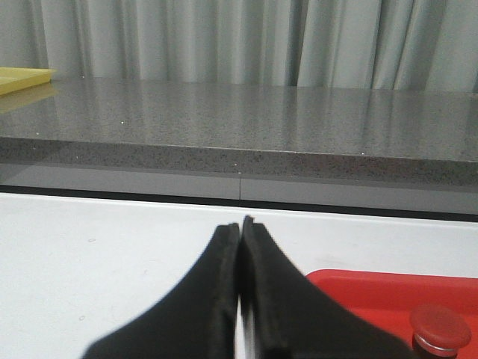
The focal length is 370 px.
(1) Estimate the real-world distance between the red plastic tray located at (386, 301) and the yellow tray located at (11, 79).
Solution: ~98.9 cm
